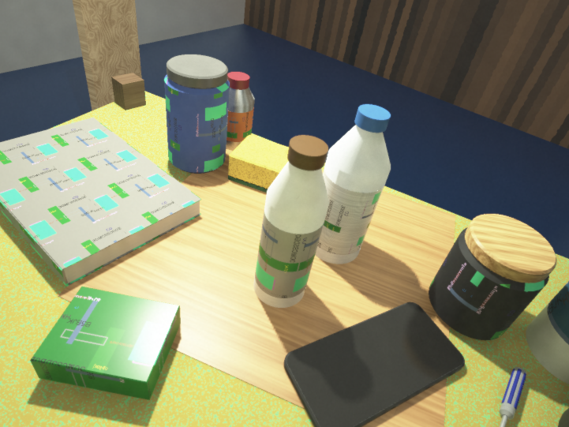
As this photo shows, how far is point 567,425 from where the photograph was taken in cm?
32.1

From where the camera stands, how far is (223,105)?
1.574 ft

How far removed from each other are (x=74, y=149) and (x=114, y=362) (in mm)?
303

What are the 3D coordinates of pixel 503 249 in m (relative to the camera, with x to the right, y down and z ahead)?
(0.191, 0.031, 0.339)

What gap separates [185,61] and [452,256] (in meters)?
0.368

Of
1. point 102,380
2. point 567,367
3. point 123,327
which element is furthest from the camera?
point 567,367

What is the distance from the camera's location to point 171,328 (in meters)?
0.327

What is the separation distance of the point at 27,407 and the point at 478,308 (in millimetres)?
373

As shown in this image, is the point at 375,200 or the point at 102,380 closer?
the point at 102,380

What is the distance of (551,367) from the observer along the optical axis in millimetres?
370

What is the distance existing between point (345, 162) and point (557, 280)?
32.2cm

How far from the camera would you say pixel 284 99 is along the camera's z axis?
2581mm

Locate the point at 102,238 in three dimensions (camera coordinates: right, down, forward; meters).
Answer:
(-0.177, 0.024, 0.388)

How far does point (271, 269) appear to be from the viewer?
354mm

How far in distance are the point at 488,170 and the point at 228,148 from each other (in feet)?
6.889

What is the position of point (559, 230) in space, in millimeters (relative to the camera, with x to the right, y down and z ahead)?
(1354, 84, 1902)

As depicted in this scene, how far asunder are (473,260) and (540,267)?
2.04 inches

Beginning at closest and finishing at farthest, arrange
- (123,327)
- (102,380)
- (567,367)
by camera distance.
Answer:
(102,380) → (123,327) → (567,367)

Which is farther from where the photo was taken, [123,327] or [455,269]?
[455,269]

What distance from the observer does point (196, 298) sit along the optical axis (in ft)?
1.245

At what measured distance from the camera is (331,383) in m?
0.326

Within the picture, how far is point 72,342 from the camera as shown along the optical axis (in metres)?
0.302
